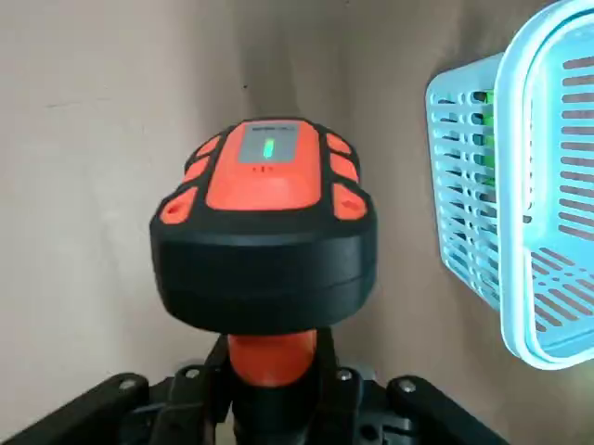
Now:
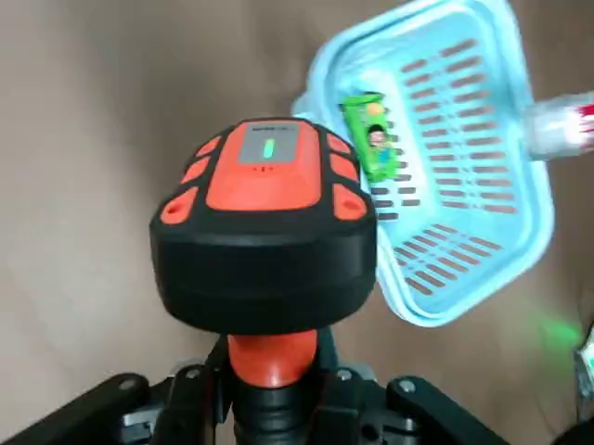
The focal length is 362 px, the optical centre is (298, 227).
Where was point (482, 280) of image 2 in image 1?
out of view
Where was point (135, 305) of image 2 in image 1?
hidden
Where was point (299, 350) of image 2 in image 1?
moved
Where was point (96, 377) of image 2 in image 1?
[158, 329]
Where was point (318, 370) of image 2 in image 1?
on the gripper
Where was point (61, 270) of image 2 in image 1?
[148, 212]
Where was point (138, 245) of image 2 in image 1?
hidden
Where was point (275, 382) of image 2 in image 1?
moved
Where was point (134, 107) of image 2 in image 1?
[261, 49]
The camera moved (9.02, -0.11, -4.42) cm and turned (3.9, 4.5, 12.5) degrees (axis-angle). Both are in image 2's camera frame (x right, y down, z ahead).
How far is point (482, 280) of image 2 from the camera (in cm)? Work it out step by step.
Match in image 1: out of view, so can't triangulate
Depth by eye ≈ 42.9 cm
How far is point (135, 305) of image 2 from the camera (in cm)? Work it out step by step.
Match in image 1: hidden, so can't triangulate
Depth by eye ≈ 46.4 cm
